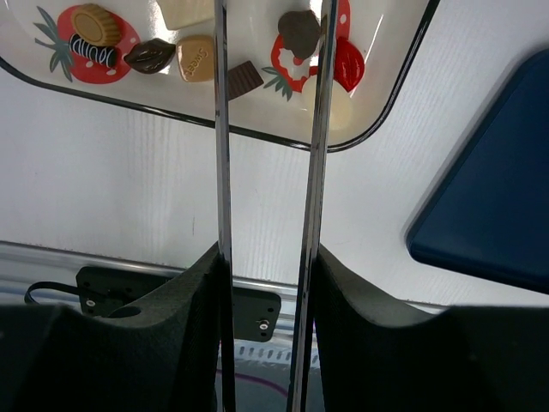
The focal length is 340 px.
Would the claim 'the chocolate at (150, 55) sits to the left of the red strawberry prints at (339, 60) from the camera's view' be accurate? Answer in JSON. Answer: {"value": "yes"}
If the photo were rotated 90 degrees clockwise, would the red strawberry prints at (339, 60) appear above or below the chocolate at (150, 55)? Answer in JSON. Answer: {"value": "below"}
